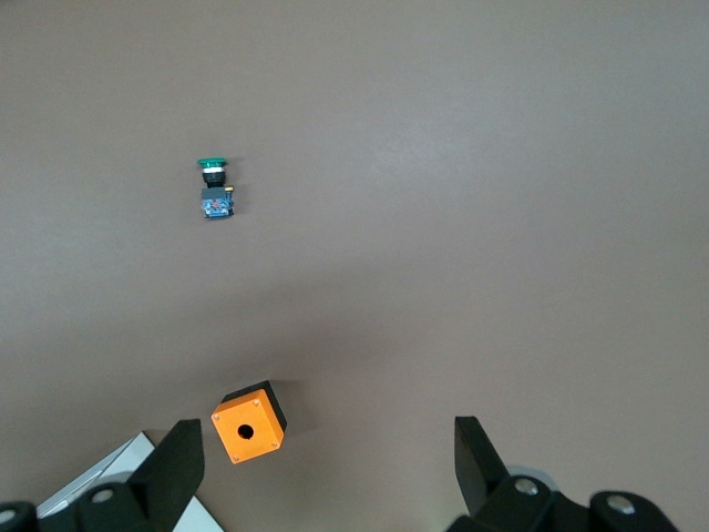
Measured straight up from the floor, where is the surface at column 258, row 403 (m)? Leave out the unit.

0.058

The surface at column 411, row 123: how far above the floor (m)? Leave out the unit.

0.000

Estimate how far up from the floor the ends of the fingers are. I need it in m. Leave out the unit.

0.445

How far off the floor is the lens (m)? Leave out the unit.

0.598

